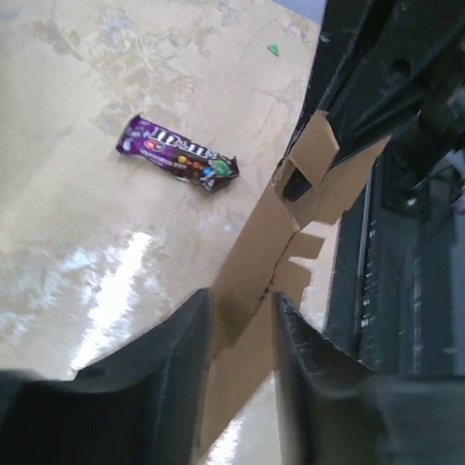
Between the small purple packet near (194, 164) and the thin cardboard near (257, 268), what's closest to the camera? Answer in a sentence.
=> Comparing the small purple packet near (194, 164) with the thin cardboard near (257, 268), the nearer to the camera is the thin cardboard.
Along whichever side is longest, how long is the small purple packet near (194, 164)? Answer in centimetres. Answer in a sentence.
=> End to end, the small purple packet near (194, 164) spans about 11.9 cm.
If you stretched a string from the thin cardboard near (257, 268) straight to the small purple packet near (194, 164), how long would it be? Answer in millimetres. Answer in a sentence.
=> The thin cardboard near (257, 268) and the small purple packet near (194, 164) are 246 mm apart.
